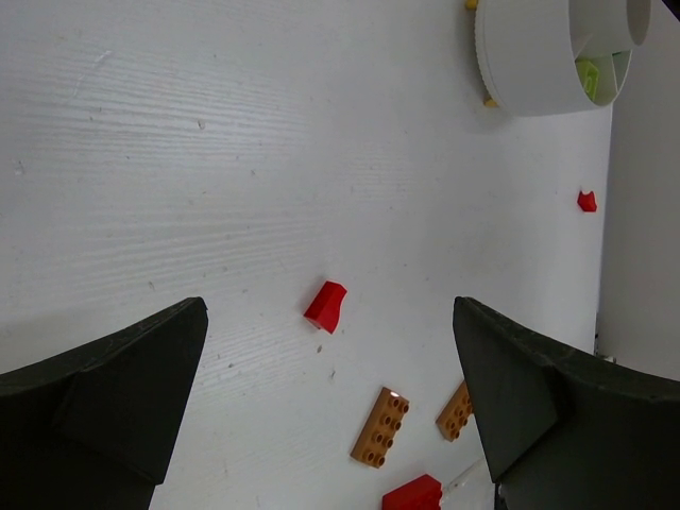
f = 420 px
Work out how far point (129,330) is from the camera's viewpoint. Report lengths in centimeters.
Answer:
11.0
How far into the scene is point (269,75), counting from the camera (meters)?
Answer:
0.259
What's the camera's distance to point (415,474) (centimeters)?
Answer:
40.9
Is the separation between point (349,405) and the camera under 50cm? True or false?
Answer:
True.
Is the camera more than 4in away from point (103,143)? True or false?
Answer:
True.
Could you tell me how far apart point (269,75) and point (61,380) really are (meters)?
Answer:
0.229
